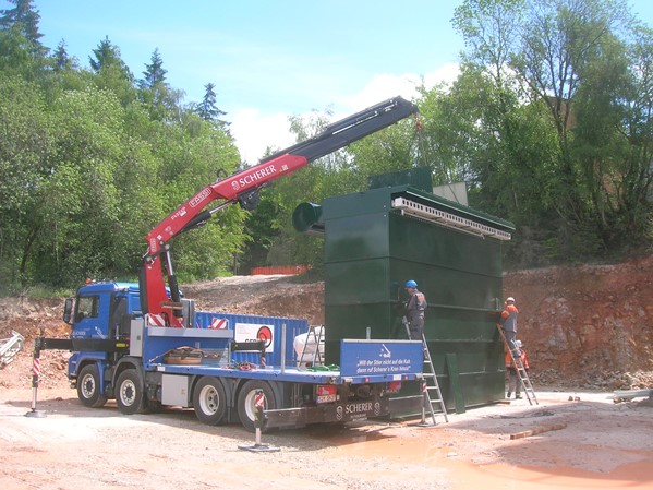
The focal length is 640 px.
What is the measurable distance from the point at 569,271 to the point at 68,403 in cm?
1871

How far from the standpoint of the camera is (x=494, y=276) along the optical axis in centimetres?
1652

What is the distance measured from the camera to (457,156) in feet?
92.3

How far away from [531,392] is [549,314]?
308 inches

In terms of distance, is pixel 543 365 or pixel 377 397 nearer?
pixel 377 397

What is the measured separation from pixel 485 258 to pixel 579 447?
6897 millimetres

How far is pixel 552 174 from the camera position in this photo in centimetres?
2568

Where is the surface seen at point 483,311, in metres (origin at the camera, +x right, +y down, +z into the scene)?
(3.85, 1.63, 15.73)

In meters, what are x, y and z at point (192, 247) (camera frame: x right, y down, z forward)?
(-7.44, 0.12, 35.59)

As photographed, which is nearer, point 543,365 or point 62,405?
point 62,405

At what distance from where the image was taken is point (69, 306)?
16041 millimetres

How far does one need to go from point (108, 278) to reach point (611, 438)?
26.6 metres

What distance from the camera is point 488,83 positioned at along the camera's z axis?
88.6 ft

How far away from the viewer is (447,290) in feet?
47.3

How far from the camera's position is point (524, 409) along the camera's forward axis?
1483cm

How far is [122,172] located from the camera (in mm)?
31710

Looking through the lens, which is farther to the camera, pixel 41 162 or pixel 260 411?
pixel 41 162

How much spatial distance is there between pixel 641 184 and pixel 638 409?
42.8ft

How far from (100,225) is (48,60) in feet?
86.8

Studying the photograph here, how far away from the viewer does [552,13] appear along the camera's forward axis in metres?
25.6

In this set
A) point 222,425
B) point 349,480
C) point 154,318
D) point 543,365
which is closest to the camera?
point 349,480

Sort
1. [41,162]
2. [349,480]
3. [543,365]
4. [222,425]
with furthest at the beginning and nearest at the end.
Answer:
[41,162] > [543,365] > [222,425] > [349,480]

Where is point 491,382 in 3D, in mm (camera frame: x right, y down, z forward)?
(4061, 3388, 15824)
